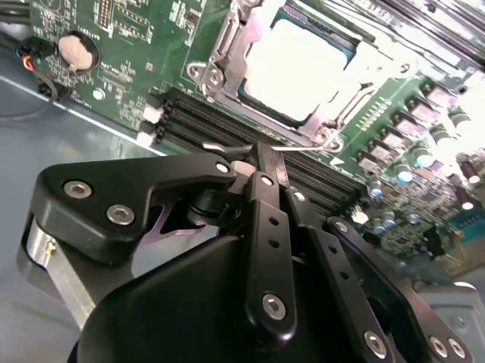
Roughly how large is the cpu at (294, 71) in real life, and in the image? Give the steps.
Real size ≈ 4.7 cm
Opposite edges: (254, 47), (332, 95)
Size in pixels = √((332 - 254)² + (95 - 47)²) = 92 px
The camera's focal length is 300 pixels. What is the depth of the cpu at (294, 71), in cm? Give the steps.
Distance from the camera = focal length · real size / size in pixels = 300 · 4.7 / 92 = 15.3 cm
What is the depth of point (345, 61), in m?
0.145
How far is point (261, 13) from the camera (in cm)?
13.9
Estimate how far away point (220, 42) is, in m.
0.153
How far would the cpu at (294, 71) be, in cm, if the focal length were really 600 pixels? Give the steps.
Distance from the camera = focal length · real size / size in pixels = 600 · 4.7 / 92 = 30.7 cm
